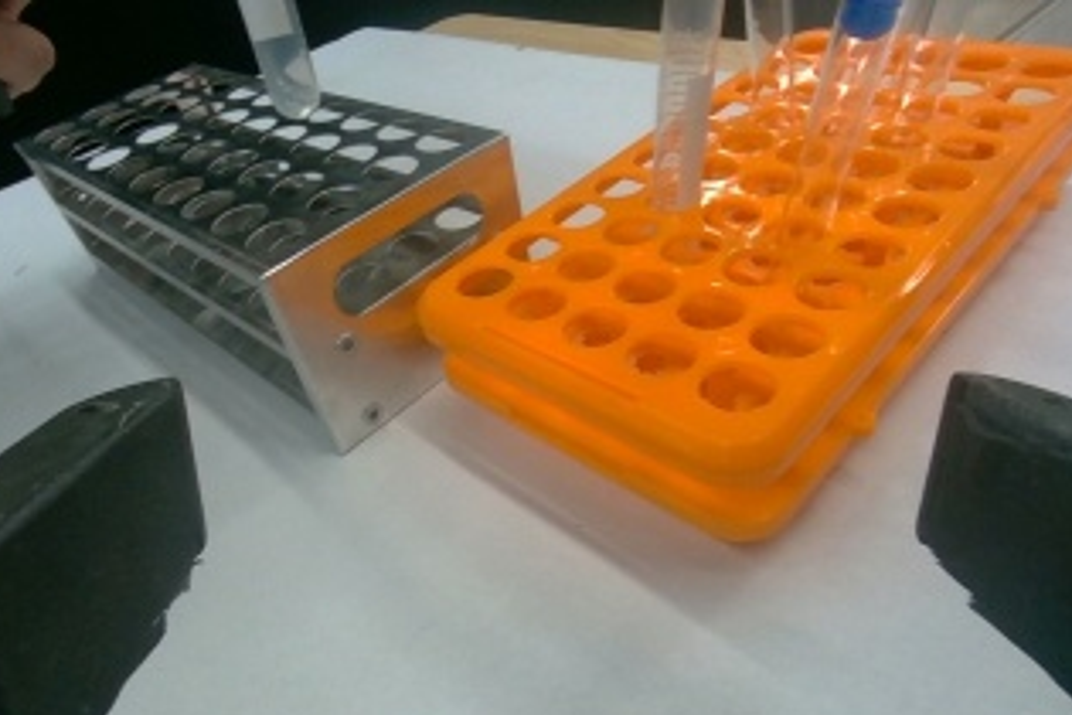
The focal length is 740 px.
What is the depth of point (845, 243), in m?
0.214
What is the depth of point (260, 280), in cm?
21.1
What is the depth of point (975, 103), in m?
0.258
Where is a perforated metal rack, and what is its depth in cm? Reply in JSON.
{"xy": [284, 226], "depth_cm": 23.2}
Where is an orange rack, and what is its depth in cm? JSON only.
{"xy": [699, 338], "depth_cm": 19.2}
